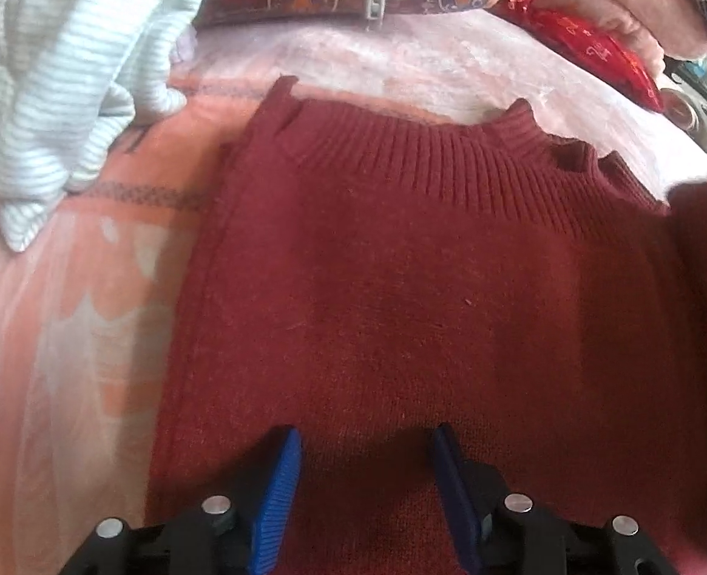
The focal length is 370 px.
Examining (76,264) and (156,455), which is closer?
(156,455)

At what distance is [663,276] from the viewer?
0.536 ft

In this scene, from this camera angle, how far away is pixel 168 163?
19.3 centimetres

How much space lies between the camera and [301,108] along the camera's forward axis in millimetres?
181

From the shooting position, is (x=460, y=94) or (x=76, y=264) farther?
(x=460, y=94)

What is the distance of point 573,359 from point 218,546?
14.4 centimetres

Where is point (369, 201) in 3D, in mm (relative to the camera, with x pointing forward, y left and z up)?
(156, -7, 37)

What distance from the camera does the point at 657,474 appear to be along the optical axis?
0.355ft

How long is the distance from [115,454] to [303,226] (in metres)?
0.122

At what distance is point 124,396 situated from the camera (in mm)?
131

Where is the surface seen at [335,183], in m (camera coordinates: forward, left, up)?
(0.159, 0.008, 0.046)

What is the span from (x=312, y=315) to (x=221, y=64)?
0.244 meters

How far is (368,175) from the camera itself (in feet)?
0.537

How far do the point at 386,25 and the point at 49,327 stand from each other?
0.385 metres

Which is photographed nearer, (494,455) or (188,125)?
(494,455)

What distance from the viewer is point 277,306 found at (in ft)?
0.417

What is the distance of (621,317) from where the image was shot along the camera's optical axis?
14.6 centimetres

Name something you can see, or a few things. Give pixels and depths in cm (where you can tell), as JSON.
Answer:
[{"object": "red sweater", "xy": [427, 289], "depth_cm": 14.0}, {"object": "pink blanket", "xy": [2, 380]}]
